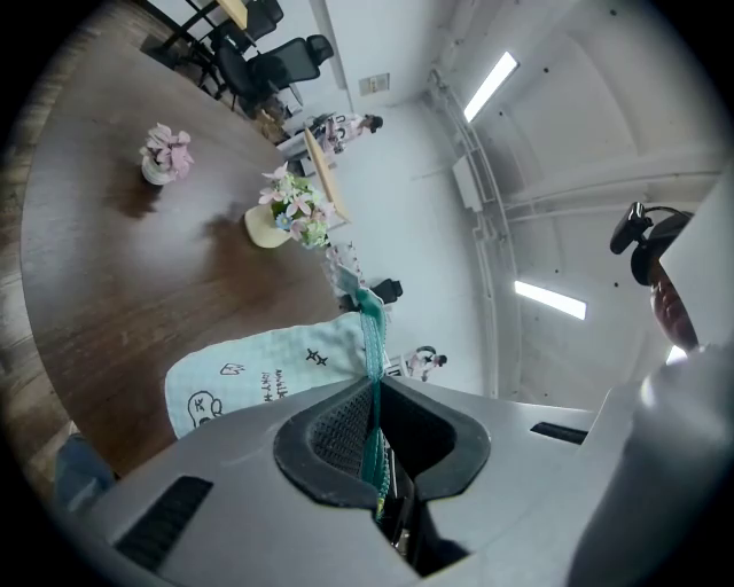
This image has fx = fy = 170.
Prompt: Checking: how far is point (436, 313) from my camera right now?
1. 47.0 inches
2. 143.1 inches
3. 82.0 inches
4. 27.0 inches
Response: 2

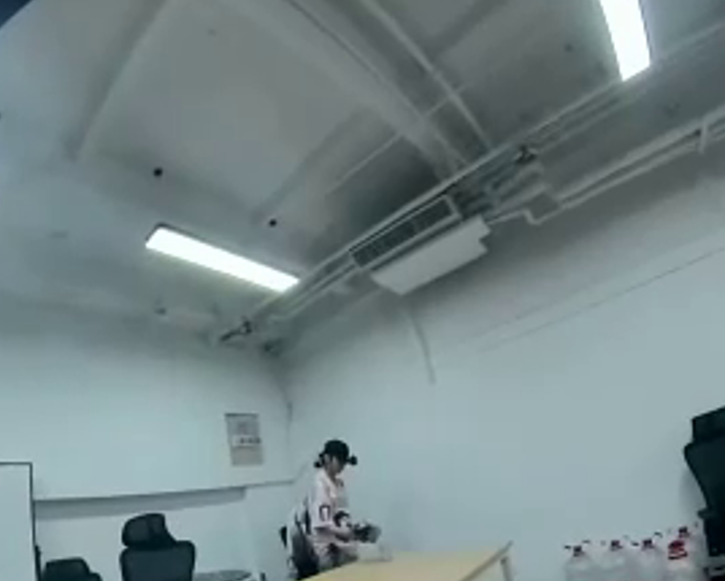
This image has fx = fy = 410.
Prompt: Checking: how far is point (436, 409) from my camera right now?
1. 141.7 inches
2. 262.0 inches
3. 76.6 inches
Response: 1

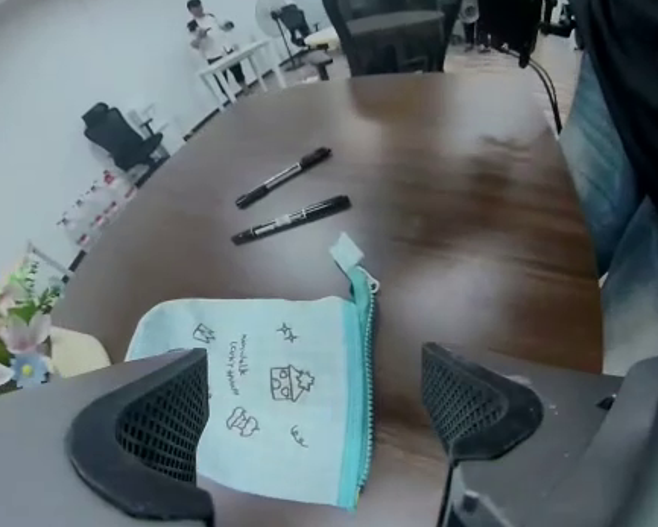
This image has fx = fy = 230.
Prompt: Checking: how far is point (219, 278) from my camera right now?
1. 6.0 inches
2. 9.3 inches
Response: 2

